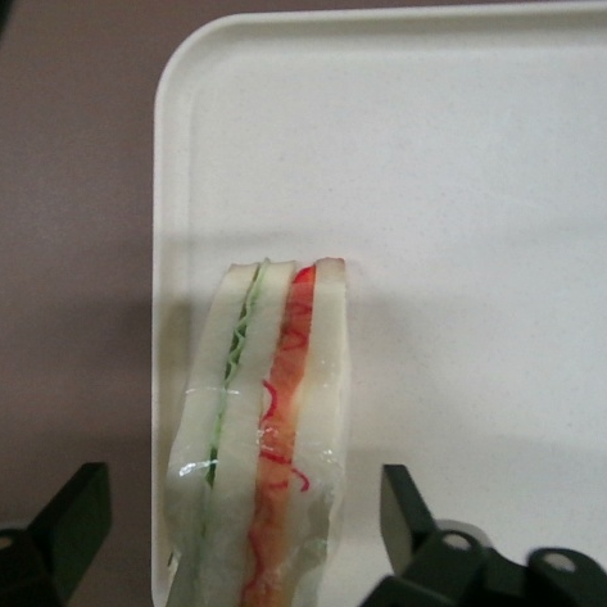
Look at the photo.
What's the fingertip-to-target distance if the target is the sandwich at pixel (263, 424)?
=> 26 millimeters
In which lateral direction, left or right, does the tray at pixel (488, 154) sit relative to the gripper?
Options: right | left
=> right
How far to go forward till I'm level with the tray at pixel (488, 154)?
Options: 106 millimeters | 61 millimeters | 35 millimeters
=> 35 millimeters
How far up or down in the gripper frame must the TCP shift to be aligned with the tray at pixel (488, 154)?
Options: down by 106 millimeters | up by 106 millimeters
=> up by 106 millimeters
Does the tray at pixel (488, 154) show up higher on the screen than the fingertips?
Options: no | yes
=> yes
